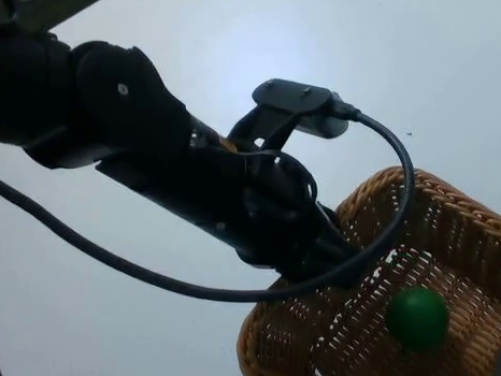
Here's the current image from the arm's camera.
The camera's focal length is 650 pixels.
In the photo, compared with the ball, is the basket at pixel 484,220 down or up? Up.
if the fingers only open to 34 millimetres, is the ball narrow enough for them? Nope.
